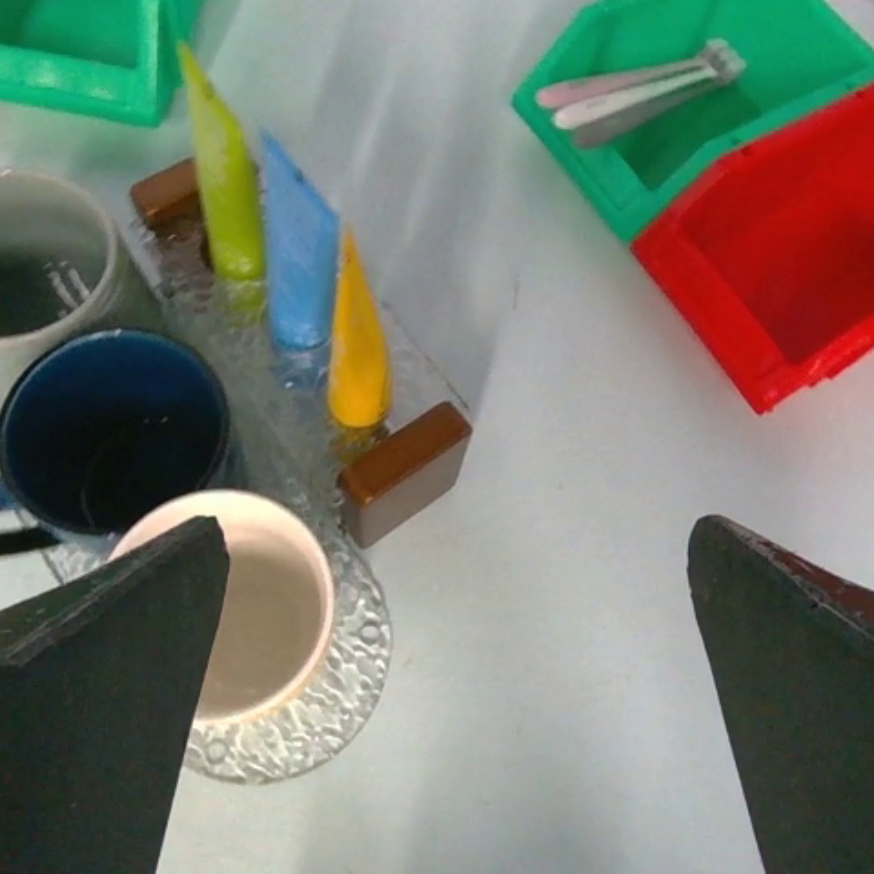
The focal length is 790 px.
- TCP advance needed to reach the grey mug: 8.9 in
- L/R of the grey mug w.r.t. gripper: Left
